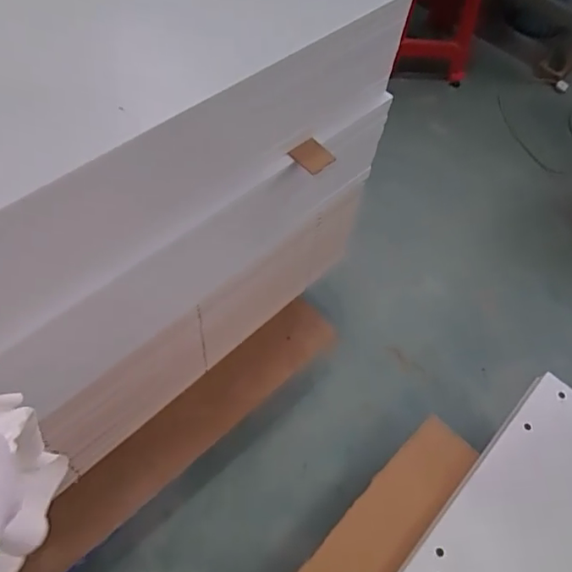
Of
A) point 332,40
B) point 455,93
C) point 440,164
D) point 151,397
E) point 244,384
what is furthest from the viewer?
point 455,93

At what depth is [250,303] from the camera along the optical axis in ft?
3.656

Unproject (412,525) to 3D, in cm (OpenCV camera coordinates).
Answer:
(24.3, 45.9, 103.4)

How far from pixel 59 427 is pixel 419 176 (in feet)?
4.121

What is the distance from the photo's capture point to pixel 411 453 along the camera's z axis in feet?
3.616

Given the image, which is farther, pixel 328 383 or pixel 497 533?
pixel 328 383

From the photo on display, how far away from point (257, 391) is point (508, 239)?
0.971 m

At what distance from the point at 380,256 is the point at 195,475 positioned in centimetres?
74.8

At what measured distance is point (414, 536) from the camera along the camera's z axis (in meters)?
1.023

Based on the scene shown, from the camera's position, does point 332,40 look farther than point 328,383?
No

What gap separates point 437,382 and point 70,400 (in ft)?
3.030

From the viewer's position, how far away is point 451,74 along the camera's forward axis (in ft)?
6.785

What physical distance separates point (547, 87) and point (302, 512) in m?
1.918

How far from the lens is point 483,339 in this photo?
145.6 cm

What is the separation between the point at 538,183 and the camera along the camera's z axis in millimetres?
1869

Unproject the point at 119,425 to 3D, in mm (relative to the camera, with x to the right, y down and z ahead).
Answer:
(-311, 261, 1007)

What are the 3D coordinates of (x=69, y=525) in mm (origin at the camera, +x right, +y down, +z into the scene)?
(-405, 448, 1009)

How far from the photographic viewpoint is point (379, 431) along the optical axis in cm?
129.9

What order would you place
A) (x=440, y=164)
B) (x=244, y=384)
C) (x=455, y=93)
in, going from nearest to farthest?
(x=244, y=384)
(x=440, y=164)
(x=455, y=93)

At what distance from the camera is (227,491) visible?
1221 mm

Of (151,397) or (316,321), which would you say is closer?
(151,397)

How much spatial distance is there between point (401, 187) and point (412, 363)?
1.735 feet

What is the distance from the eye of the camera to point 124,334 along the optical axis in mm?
810
